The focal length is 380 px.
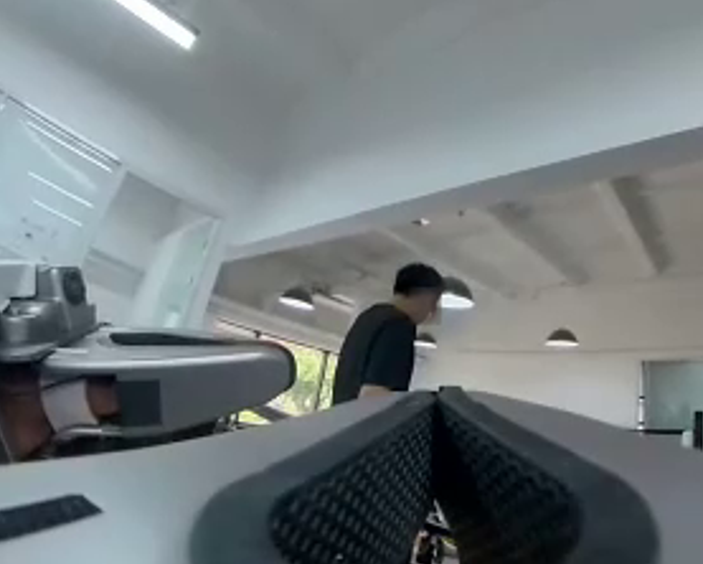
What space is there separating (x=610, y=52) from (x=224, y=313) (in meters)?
6.291

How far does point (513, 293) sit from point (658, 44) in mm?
5958

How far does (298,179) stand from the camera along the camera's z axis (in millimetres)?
3007

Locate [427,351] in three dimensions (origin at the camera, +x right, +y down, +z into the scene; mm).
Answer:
(1440, 1386, 7483)

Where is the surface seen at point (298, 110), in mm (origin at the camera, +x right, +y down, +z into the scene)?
(-574, -1649, 3571)

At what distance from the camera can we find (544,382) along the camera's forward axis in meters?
5.799

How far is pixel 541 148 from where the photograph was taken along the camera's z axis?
53.25 inches

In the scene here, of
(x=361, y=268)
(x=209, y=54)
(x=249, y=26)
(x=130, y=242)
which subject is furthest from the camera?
(x=361, y=268)

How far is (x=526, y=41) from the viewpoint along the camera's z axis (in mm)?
1583

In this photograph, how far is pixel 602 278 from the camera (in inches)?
218.30

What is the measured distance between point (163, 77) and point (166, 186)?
109.4 centimetres

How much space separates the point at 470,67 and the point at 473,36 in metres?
0.292

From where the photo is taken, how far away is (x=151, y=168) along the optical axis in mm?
3324

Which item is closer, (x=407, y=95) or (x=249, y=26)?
(x=407, y=95)

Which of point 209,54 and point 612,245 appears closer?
point 209,54

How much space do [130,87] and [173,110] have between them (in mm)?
470

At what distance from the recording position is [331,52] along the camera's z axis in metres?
2.886

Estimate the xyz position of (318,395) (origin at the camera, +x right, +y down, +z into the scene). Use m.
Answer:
(-0.616, 2.028, 7.107)

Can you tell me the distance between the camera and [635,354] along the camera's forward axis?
16.086ft

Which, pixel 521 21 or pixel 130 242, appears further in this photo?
pixel 130 242

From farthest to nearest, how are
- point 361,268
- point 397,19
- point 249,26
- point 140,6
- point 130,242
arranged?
point 361,268 → point 130,242 → point 249,26 → point 397,19 → point 140,6

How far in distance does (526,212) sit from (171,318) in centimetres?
412.9

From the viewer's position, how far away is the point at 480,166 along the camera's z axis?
5.218ft
